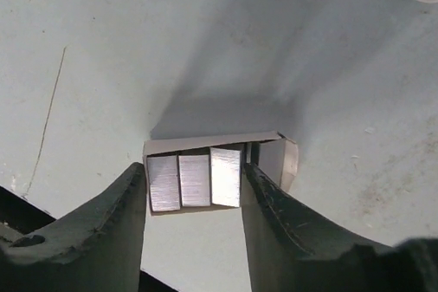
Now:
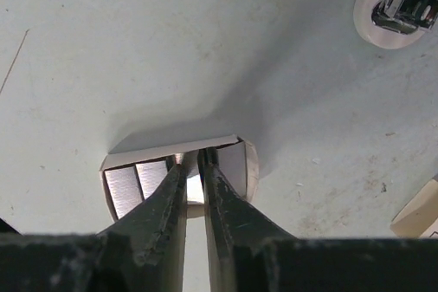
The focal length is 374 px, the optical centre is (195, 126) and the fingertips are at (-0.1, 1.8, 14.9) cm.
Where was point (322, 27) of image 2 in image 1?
out of view
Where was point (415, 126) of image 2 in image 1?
out of view
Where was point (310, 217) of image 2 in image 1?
[371, 188]
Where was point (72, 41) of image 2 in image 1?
[108, 50]
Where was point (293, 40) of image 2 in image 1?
[328, 11]
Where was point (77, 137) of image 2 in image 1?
[126, 141]
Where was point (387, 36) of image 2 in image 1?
out of view
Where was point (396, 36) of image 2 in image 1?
out of view
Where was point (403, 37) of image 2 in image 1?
out of view
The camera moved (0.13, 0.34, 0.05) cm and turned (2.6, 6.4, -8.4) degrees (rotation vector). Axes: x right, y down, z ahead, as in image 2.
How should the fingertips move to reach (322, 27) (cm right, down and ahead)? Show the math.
In image 1: out of view, so can't triangulate
Depth ≈ 13.9 cm
Right of the camera = (x − centre x) × depth / focal length = (322 − 195) × 13.9 / 374 = 4.7 cm
Down from the camera = (y − centre y) × depth / focal length = (27 − 126) × 13.9 / 374 = -3.7 cm
Offset = (right, down, depth) − fingertips = (4.7, -3.7, 13.9) − (-0.1, 1.8, 14.9) = (4.8, -5.5, -1.0) cm
Is that point where the fingertips would close? no
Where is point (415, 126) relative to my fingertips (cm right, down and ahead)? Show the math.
In image 1: out of view, so can't triangulate
Depth ≈ 15.9 cm
Right of the camera = (x − centre x) × depth / focal length = (415 − 195) × 15.9 / 374 = 9.4 cm
Down from the camera = (y − centre y) × depth / focal length = (126 − 126) × 15.9 / 374 = 0.0 cm
Offset = (right, down, depth) − fingertips = (9.4, 0.0, 15.9) − (-0.1, 1.8, 14.9) = (9.5, -1.8, 1.0) cm
Is that point where the fingertips would close? no
